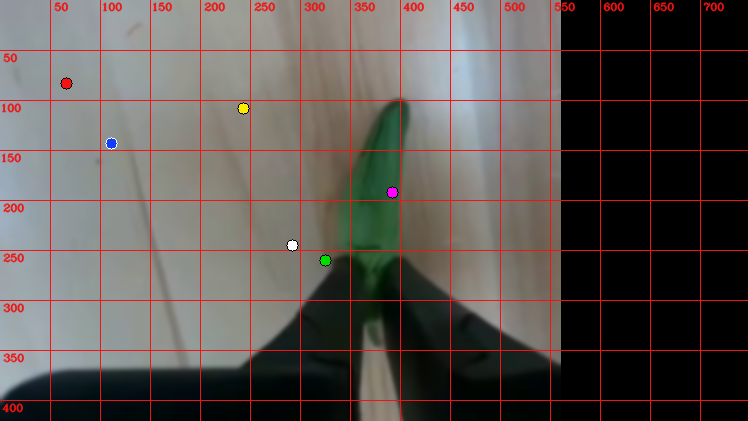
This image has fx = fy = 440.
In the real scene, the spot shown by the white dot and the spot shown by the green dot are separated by 1.0 cm, point to point.
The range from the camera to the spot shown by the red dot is 11.8 cm.
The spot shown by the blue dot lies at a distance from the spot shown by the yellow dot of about 3.6 cm.
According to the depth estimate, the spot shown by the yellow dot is 11.2 cm from the camera.
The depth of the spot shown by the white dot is 11.7 cm.
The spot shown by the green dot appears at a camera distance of 11.6 cm.
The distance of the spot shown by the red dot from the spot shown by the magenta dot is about 8.7 cm.
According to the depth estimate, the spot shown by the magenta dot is 10.2 cm from the camera.
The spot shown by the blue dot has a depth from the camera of 11.9 cm.
